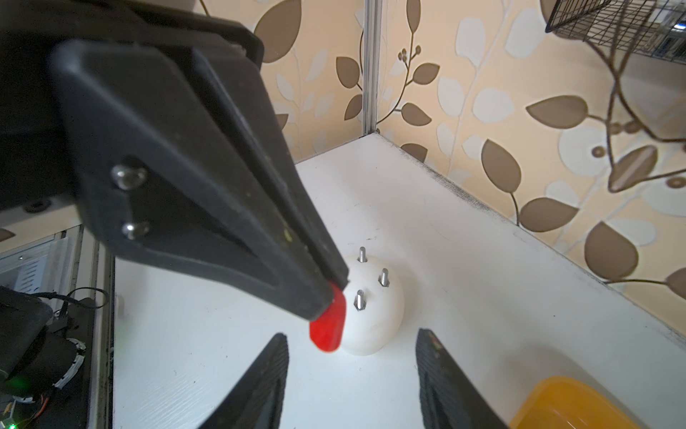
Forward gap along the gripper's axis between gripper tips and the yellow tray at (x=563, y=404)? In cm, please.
10.1 cm
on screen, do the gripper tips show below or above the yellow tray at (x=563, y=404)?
above
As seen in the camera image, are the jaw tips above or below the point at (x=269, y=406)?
above
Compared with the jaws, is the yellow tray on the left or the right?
right
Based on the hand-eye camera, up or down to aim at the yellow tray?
down
